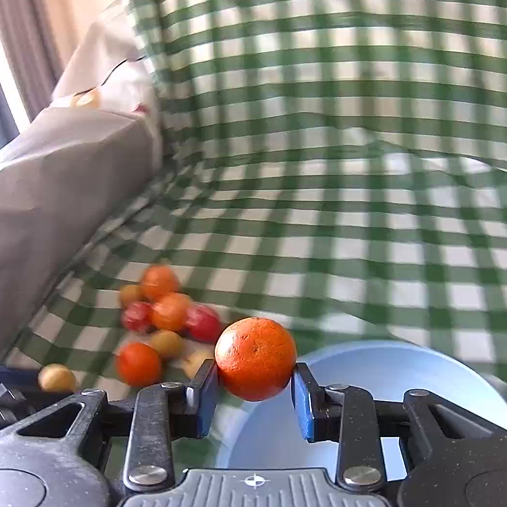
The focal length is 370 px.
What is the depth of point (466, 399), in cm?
22.0
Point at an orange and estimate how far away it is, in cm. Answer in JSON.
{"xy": [255, 354], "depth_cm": 12.8}
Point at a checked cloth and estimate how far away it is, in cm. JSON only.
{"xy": [414, 150], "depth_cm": 48.0}
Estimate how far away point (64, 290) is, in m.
0.379
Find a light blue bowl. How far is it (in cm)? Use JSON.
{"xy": [387, 367], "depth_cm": 25.8}
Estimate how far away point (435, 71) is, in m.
0.441
